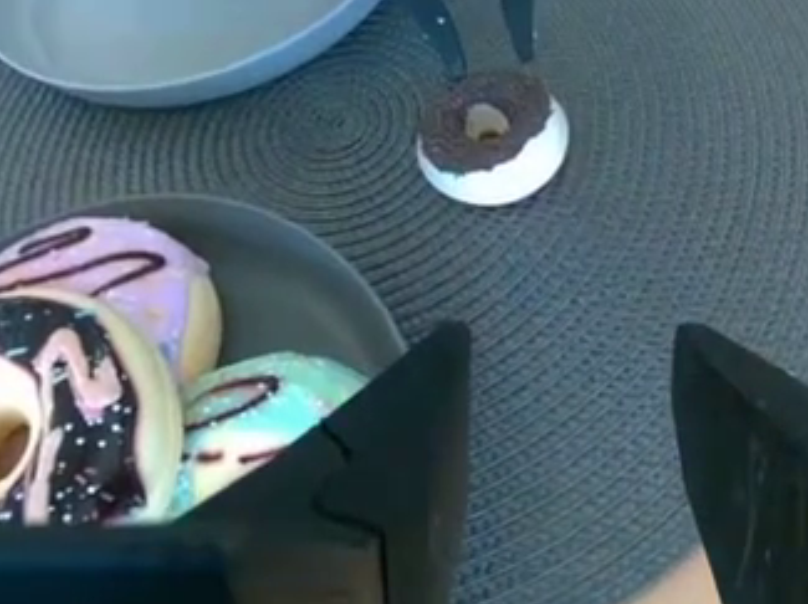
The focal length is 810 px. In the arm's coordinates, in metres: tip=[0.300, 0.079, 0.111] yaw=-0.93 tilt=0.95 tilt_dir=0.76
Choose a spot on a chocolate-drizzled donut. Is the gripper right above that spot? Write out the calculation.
Chocolate-drizzled donut: at (6, 426)
Spot straight below the gripper: (620, 562)
Offset right in the picture ≈ -0.140 m
Offset up in the picture ≈ 0.022 m
Picture right, in the arm's axes = (cos(yaw), sin(yaw)) = (cos(-0.93), sin(-0.93)) = (0.598, -0.802)
Picture up, in the arm's axes = (-sin(yaw), cos(yaw)) = (0.802, 0.598)
Move = offset right · picture right + offset up · picture up = -0.140 · (0.598, -0.802) + 0.022 · (0.802, 0.598) = (-0.066, 0.125) m
Target = tip + move = (0.300, 0.079) + (-0.066, 0.125) = (0.234, 0.204) m
Distance to move = √((-0.066)² + 0.125²) = 0.141 m
Lined up (within 0.02 m)? 0.141 ≥ 0.02, so no
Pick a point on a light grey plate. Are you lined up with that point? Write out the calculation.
Light grey plate: at (140, 31)
Spot straight below the gripper: (620, 562)
Offset right in the picture ≈ -0.176 m
Offset up in the picture ≈ 0.202 m
Picture right, in the arm's axes = (cos(yaw), sin(yaw)) = (cos(-0.93), sin(-0.93)) = (0.598, -0.802)
Picture up, in the arm's axes = (-sin(yaw), cos(yaw)) = (0.802, 0.598)
Move = offset right · picture right + offset up · picture up = -0.176 · (0.598, -0.802) + 0.202 · (0.802, 0.598) = (0.057, 0.262) m
Target = tip + move = (0.300, 0.079) + (0.057, 0.262) = (0.357, 0.341) m
Distance to move = √(0.057² + 0.262²) = 0.268 m
Lined up (within 0.02 m)? 0.268 ≥ 0.02, so no
